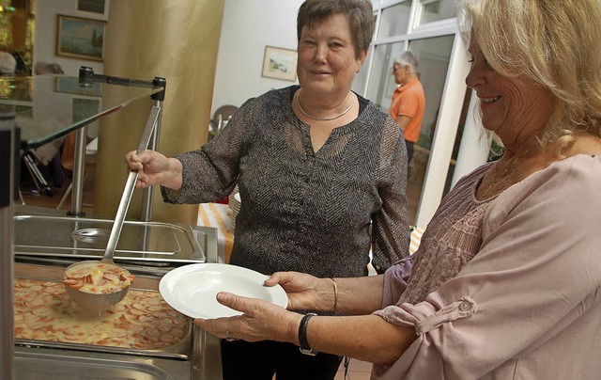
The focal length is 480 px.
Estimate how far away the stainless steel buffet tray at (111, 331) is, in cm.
91.6
